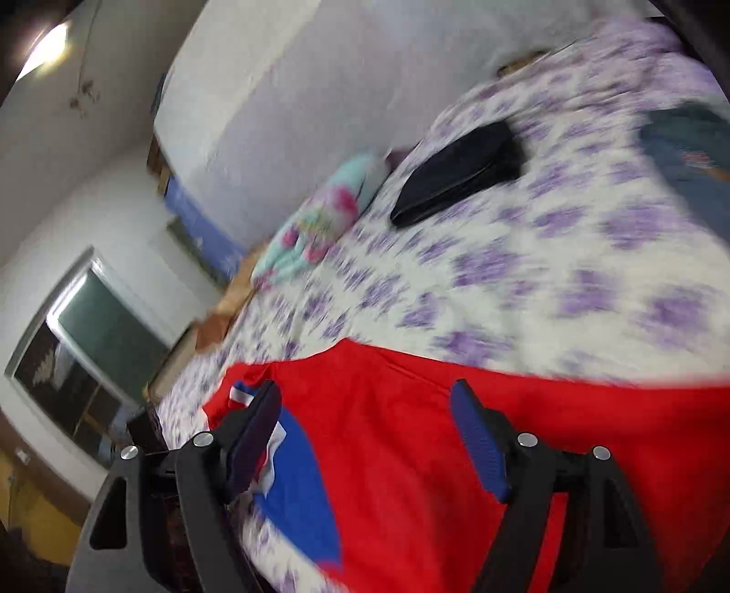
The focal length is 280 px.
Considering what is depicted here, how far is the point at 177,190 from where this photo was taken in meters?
1.340

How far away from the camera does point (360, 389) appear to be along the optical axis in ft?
0.750

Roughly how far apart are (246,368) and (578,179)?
49.8cm

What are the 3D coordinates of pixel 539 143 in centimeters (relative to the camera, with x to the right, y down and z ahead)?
(26.3, -25.5, 30.9)

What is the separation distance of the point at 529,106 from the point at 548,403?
548 mm

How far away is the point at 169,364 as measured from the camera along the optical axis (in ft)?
4.734

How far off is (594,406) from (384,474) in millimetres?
129

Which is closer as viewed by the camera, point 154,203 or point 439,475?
point 439,475

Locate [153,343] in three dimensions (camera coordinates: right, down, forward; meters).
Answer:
(-1.428, 0.218, 1.473)

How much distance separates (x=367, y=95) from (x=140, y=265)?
1716mm

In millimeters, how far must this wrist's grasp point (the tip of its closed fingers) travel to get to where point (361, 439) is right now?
83

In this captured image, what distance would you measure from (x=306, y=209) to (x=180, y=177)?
996 mm

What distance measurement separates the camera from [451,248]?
0.292 metres

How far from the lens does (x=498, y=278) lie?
0.216 metres

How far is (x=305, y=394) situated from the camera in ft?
0.906

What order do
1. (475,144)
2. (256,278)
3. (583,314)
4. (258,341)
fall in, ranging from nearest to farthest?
(583,314), (475,144), (258,341), (256,278)

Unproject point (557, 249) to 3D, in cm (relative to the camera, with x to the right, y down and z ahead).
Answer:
(15.5, -5.0, 18.6)

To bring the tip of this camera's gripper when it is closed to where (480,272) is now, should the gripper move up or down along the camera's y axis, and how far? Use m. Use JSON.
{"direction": "up", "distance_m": 0.071}

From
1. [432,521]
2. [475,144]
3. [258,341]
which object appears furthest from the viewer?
[258,341]

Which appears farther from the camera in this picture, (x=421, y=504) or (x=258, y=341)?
(x=258, y=341)

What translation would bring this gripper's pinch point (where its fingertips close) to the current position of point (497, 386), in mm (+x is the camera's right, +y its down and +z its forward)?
(76, 8, 21)

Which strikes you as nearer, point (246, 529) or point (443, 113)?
point (246, 529)

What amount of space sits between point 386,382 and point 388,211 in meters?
0.432

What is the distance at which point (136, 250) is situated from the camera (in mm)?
1378

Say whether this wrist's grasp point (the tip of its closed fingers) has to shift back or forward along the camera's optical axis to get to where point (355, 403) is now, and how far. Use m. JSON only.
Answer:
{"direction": "forward", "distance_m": 0.092}

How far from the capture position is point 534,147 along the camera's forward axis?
31.2cm

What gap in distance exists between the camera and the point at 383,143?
0.761 metres
